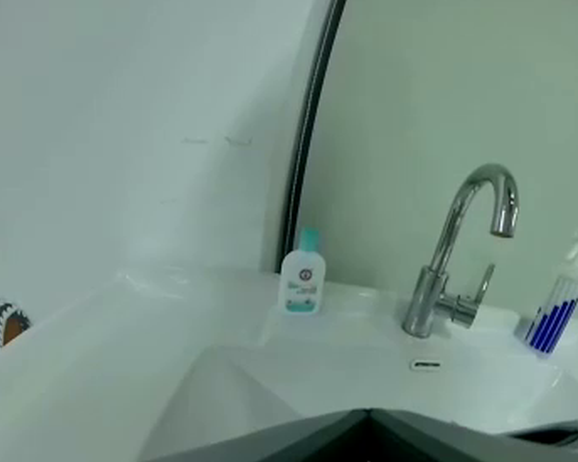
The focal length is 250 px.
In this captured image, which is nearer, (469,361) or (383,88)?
(469,361)

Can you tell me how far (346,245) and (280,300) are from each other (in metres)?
0.253

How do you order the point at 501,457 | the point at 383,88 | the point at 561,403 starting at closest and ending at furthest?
1. the point at 501,457
2. the point at 561,403
3. the point at 383,88

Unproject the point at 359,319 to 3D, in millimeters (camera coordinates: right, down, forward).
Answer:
(105, 136, 365)

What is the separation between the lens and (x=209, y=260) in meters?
0.437

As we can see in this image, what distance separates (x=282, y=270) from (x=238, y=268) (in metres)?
0.106

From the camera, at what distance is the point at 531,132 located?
461mm

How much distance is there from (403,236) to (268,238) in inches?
11.83

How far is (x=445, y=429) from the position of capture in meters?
0.060

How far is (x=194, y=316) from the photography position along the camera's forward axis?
14.04 inches

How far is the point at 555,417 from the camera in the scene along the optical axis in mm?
197

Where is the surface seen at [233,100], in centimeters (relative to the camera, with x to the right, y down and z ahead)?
(-9.1, -20.0, 40.1)

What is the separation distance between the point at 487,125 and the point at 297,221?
505mm

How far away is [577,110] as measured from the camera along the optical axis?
1.381ft

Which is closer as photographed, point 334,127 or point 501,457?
point 501,457

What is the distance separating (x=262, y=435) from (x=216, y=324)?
0.941ft

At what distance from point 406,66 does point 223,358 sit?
2.137 ft

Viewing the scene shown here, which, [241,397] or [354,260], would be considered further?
[354,260]

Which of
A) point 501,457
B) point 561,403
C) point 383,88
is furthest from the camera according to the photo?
point 383,88

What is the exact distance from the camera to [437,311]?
1.026 ft

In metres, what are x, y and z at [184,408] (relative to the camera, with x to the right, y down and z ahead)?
(-0.117, 0.168, 0.223)

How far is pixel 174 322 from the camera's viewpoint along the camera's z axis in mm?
337

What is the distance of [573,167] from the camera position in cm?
44.1
